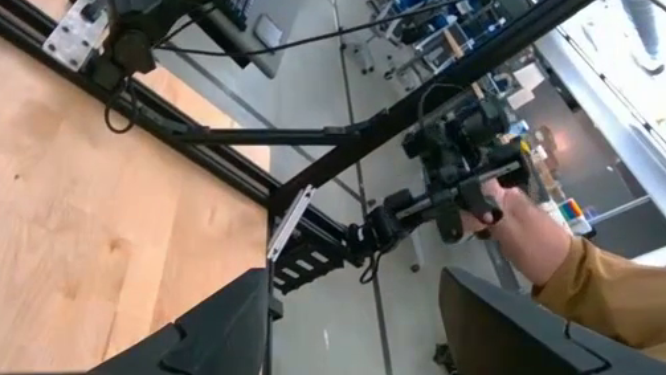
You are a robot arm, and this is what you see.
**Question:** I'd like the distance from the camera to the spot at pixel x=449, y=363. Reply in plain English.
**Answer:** Seen from the camera, the spot at pixel x=449, y=363 lies at a depth of 3.080 m.

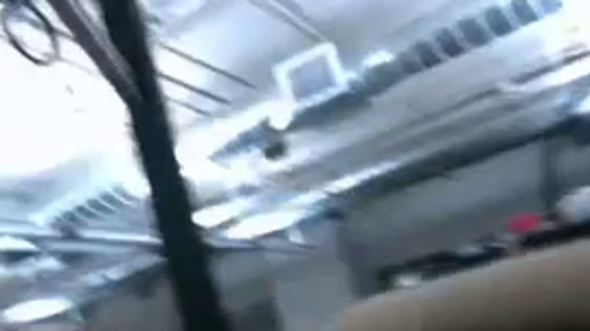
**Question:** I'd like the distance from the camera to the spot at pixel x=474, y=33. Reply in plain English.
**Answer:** Seen from the camera, the spot at pixel x=474, y=33 lies at a depth of 4.299 m.

